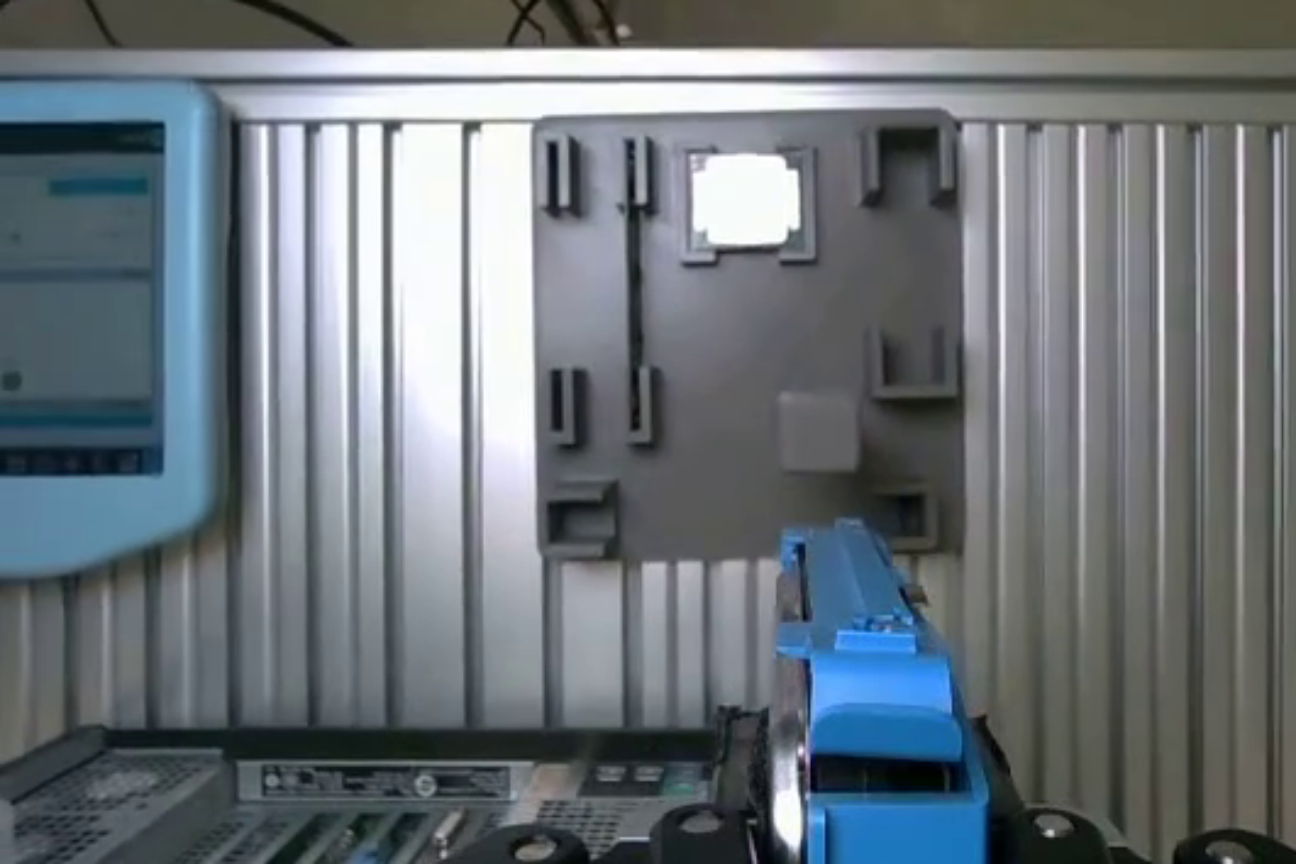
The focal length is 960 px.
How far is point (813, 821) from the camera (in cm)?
9.7
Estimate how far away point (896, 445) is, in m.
0.470
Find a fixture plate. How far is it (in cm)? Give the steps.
Position in the image: (730, 447)
Edges: (743, 116), (753, 558)
Size in the image = √((753 - 743)² + (558 - 116)²) = 442 px
True size ≈ 21.5 cm
Distance = focal length × true size / size in the image = 960 × 21.5 / 442 = 46.7 cm
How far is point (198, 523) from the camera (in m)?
0.435
